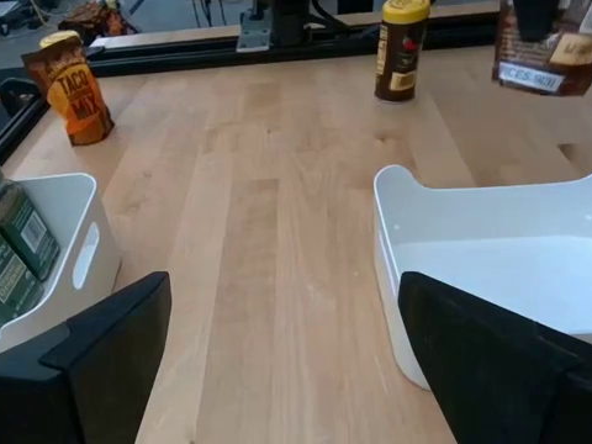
Looking through the camera, the brown packet near <56, 65> is about 44.8 centimetres away.
The true width of the brown packet near <56, 65> is 5.8 centimetres.
